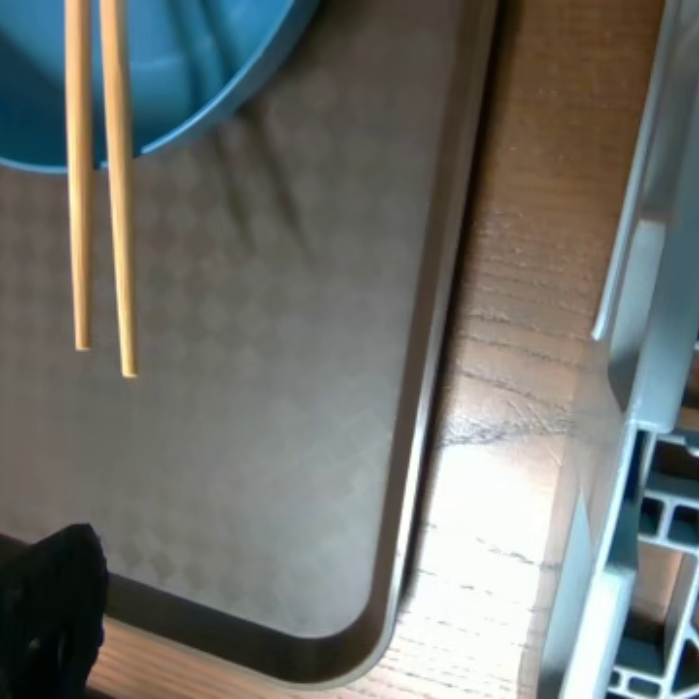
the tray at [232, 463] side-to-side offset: Left: 3 in
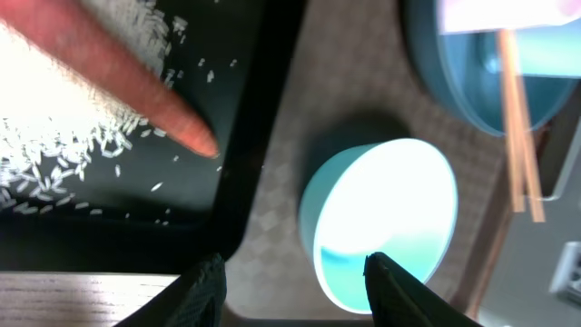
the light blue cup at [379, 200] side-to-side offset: Right: 3 in
